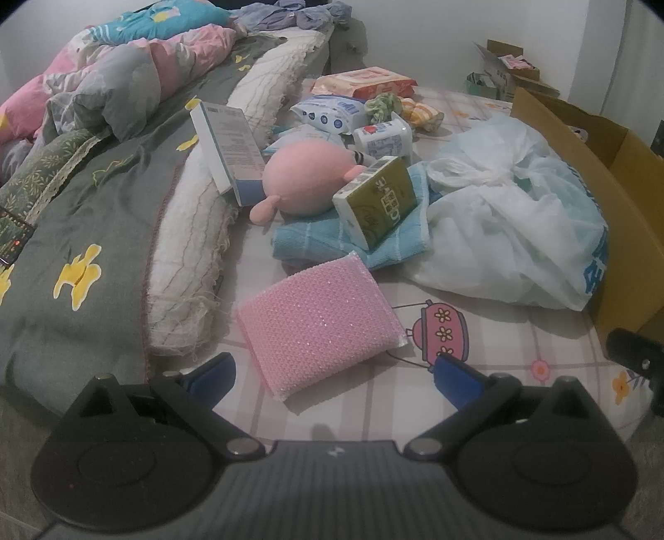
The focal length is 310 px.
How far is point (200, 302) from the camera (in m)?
0.232
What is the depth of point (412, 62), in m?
1.607
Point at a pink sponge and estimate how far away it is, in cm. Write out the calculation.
Pixel: (318, 322)
Edge pixels: (252, 355), (383, 294)
Apparent span = √((383 - 252)² + (355 - 294)²) = 145 px
Physical span ≈ 11.2 cm
Depth = focal length · physical span / apparent span = 310 · 11.2 / 145 = 23.9 cm
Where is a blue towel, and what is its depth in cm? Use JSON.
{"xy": [316, 243], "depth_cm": 26.3}
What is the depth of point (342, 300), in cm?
23.5
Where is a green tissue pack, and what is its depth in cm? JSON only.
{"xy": [380, 200], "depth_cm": 26.0}
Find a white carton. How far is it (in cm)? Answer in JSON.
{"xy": [228, 150], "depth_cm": 29.5}
